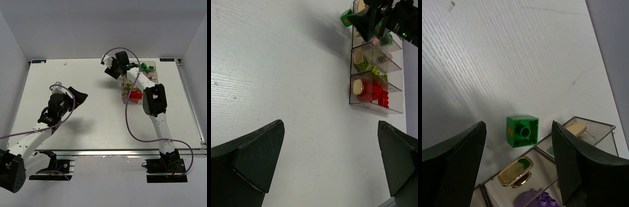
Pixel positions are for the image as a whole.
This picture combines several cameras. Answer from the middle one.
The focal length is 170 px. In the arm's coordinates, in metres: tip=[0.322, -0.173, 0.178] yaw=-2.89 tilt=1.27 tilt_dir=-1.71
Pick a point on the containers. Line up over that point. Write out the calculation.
Containers: at (374, 106)
Where the gripper would land: (248, 129)
Gap right in the image ≈ 0.310 m
Gap up in the image ≈ 0.076 m
Image right, in the arm's axes = (cos(yaw), sin(yaw)) = (cos(-2.89), sin(-2.89)) = (-0.969, -0.249)
Image up, in the arm's axes = (-sin(yaw), cos(yaw)) = (0.249, -0.969)
Move = gap right × image right + gap up × image up = 0.310 × (-0.969, -0.249) + 0.076 × (0.249, -0.969) = (-0.281, -0.151) m
Target = tip + move = (0.322, -0.173) + (-0.281, -0.151) = (0.041, -0.324) m
Length of the move = √((-0.281)² + (-0.151)²) = 0.319 m
Lined up already (within 0.02 m)? 0.319 ≥ 0.02, so no
